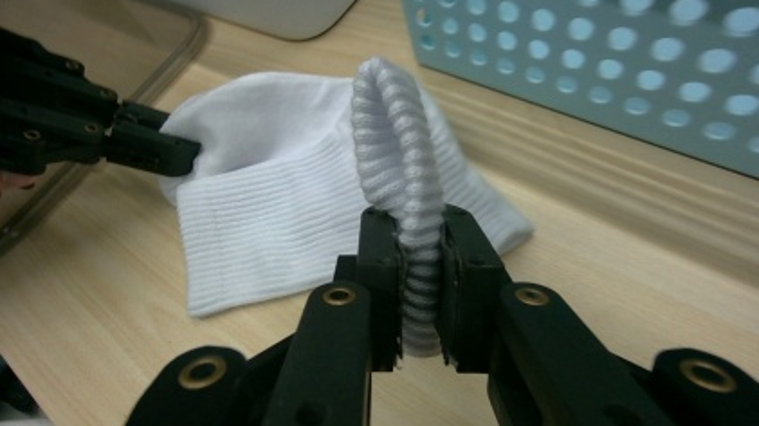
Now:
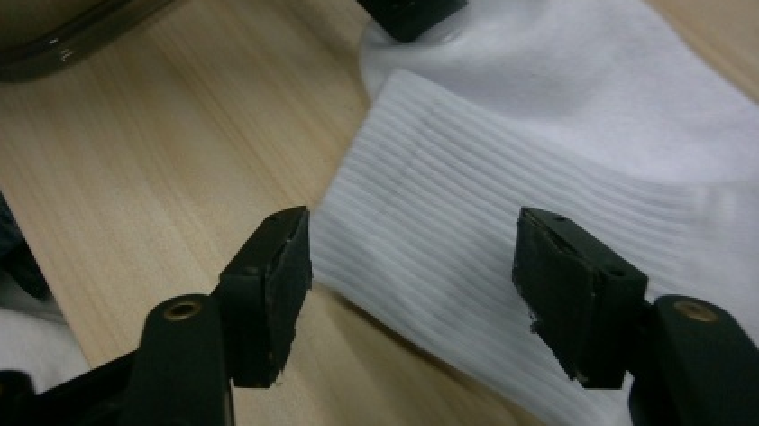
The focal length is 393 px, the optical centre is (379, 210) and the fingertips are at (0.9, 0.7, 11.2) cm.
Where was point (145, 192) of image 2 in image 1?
[83, 313]
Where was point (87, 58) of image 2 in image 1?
[28, 236]
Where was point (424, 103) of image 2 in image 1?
[201, 190]
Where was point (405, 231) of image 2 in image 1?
[238, 253]
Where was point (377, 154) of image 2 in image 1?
[197, 230]
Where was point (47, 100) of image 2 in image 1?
[9, 272]
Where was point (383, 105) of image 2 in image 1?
[182, 207]
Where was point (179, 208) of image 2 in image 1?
[109, 319]
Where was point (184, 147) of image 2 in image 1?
[101, 276]
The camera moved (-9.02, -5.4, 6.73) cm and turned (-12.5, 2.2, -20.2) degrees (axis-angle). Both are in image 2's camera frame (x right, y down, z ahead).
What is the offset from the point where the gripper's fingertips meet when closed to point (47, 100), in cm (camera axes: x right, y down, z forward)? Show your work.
Same point in image 1: (9, 272)
Lens distortion: small
With the camera's turn undone = (9, 272) rotated by (12.5, -2.2, 20.2) degrees = (-14, 45)
Disparity in x = -14 - 47 = -61 px
Pixels from centre = -14 - 379 = -393 px
Depth = (focal length × move right - pixels from centre × move ahead) / disparity = (393 × (-9.02) - (-393) × 6.73) / (-61) = (-3544.86 - (-2644.89)) / (-61) = -899.97 / (-61) = 14.8 cm
Right of the camera = (x - centre x) × depth / focal length = (47 - 379) × 14.8 / 393 = -12.5 cm
Down from the camera = (y - centre y) × depth / focal length = (100 - 210) × 14.8 / 393 = -4.1 cm
From the fingertips = (right, down, depth) - fingertips = (-12.5, -4.1, 14.8) - (0.9, 0.7, 11.2) = (-13.4, -4.8, 3.6) cm
Would closing now pinch that exact spot? no
